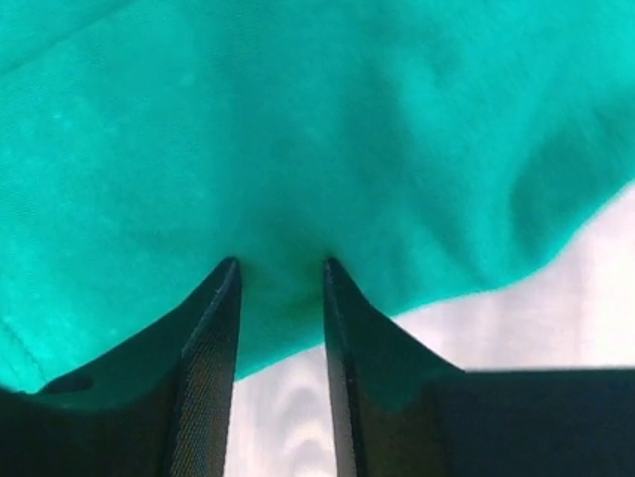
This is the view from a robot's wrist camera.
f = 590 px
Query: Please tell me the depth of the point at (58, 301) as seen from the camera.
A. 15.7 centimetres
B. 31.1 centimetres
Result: A
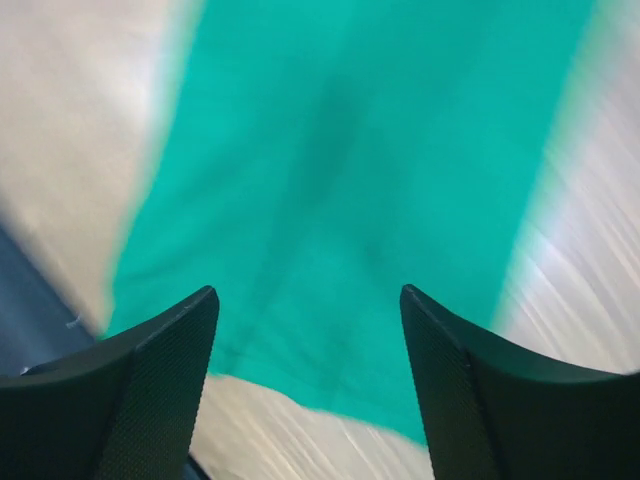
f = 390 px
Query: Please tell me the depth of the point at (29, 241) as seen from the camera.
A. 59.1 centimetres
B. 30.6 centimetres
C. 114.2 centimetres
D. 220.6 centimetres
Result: B
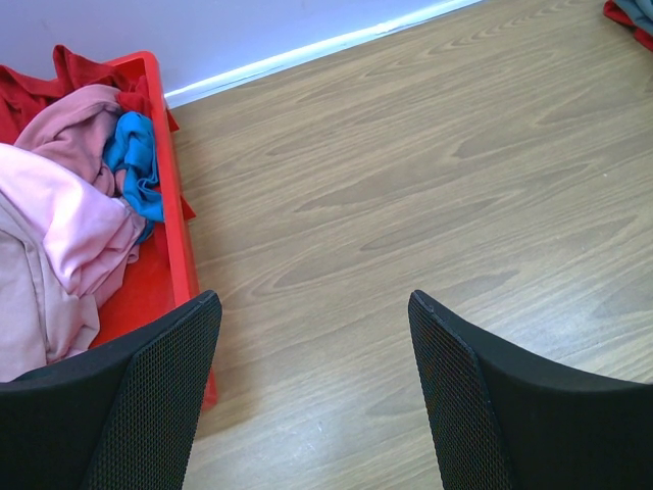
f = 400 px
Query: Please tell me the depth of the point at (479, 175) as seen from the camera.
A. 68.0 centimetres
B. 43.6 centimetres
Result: B
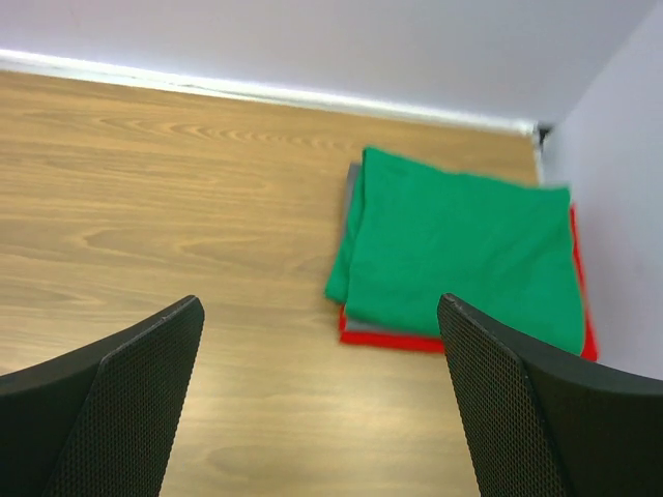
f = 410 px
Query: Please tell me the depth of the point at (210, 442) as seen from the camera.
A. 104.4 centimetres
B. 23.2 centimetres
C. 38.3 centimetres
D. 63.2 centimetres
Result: C
